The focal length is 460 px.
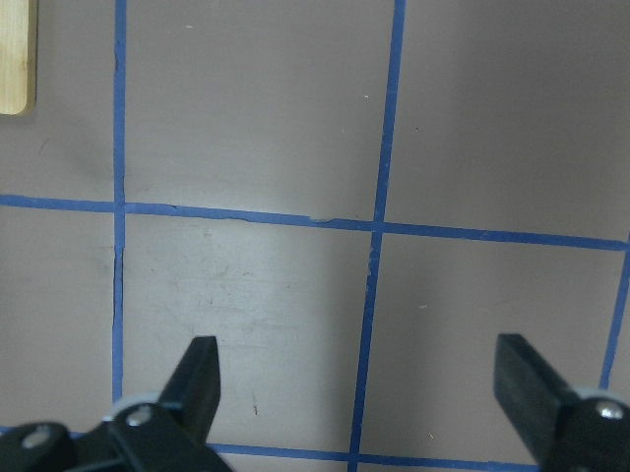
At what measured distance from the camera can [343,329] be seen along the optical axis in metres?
0.443

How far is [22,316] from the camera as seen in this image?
1.448 ft

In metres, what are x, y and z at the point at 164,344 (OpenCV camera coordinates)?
(-0.153, 0.107, 0.446)

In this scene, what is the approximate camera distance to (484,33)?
39.7 centimetres

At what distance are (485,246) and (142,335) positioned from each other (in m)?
0.338

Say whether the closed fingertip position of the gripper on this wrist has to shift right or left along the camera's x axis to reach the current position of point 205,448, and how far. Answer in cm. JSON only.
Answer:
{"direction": "left", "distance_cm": 3.2}

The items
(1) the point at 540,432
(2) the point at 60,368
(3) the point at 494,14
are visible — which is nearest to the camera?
(1) the point at 540,432

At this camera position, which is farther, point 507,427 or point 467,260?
point 507,427

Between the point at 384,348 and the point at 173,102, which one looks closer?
the point at 173,102

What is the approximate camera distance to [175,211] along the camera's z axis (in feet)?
1.392

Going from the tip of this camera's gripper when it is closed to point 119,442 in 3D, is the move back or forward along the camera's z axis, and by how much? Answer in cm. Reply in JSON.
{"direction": "back", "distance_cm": 6.8}

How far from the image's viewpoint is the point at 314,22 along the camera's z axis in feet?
1.299

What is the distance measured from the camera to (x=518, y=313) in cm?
44.0

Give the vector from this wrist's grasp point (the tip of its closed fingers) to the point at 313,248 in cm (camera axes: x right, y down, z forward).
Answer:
(-2.0, -2.6, 27.1)

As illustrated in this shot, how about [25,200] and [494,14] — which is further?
[25,200]

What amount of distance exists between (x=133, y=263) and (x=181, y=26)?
21.7cm

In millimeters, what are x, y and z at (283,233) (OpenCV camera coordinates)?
(-37, -1, 428)

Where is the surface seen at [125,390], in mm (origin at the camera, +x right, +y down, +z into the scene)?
(-195, 155, 455)

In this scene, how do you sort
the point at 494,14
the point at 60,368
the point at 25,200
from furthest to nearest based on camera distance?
the point at 60,368 → the point at 25,200 → the point at 494,14

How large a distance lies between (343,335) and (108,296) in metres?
0.227

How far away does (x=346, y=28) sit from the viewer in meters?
0.397

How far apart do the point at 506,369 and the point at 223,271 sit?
13.12 inches

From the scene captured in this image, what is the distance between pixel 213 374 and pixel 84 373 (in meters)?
0.386

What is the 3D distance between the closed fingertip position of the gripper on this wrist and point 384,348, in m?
0.300

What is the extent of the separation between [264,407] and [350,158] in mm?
258

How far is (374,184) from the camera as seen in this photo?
1.376 ft

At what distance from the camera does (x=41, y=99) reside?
407 mm
